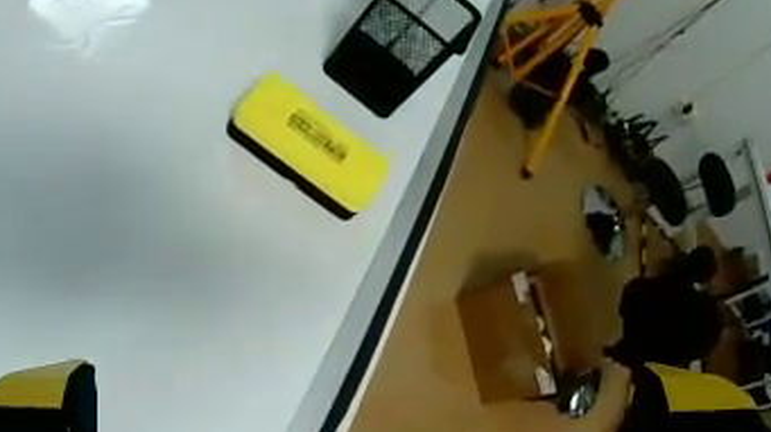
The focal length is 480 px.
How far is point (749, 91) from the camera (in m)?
2.097
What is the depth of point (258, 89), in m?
0.315
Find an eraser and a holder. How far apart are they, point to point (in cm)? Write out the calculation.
Eraser: at (310, 143), depth ≈ 31.5 cm
Holder: at (403, 37), depth ≈ 34.2 cm
Offset across the image ≈ 10.3 cm
Depth offset = 34.2 − 31.5 = 2.7 cm
Total distance = √(offset across the image² + depth offset²) = √(10.3² + 2.7²) = 10.6 cm
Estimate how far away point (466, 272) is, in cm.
142.6
